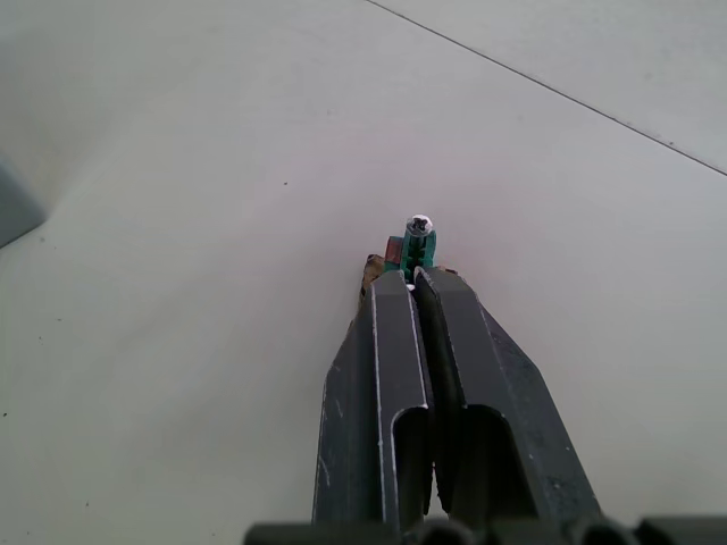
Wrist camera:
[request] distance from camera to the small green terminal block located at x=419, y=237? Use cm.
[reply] Roughly 10.9 cm from the viewpoint.
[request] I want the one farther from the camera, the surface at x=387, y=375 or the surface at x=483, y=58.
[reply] That would be the surface at x=483, y=58.
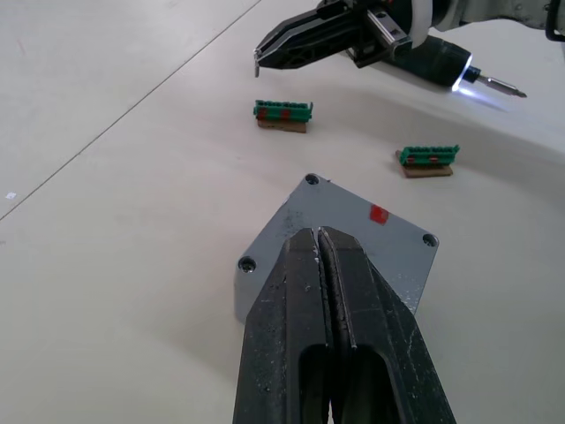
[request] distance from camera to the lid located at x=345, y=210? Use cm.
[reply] Roughly 17.8 cm from the viewpoint.
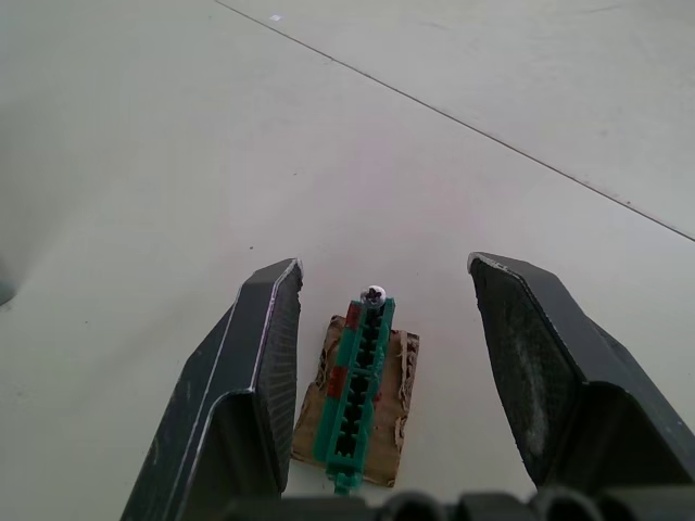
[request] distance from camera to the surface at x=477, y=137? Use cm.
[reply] Roughly 18.1 cm from the viewpoint.
